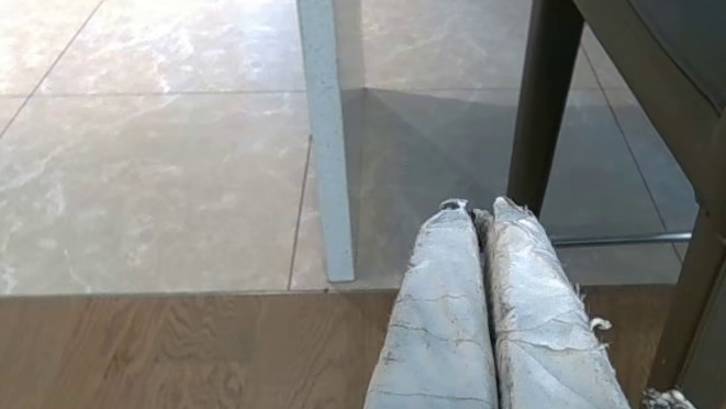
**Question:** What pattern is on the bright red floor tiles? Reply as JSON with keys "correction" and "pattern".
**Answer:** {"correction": "the tiles are beige-grey, not bright red", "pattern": "pale marble-like veining"}

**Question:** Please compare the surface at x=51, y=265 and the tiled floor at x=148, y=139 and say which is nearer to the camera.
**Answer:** The surface at x=51, y=265

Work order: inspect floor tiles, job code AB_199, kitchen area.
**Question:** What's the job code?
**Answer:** AB_199

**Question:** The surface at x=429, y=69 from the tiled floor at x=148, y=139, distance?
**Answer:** About 2.0 feet

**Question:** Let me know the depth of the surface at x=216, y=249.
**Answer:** About 3.8 feet

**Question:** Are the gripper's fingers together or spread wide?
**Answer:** Close together

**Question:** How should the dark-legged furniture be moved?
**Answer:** Lift it, don't drag it

